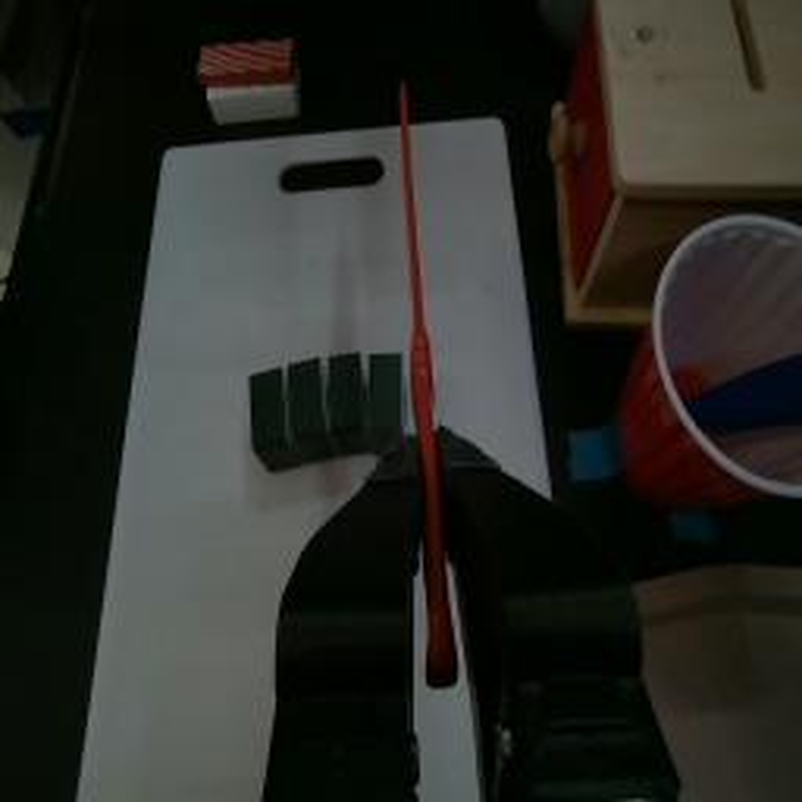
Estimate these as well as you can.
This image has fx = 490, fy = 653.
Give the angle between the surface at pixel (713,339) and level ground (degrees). 76 deg
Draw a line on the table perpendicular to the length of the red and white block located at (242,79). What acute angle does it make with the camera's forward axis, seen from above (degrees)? 2 deg
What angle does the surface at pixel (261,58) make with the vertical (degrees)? 87 deg
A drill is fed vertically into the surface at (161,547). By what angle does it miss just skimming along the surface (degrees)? 90 deg
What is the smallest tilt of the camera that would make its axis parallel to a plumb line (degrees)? 24 deg
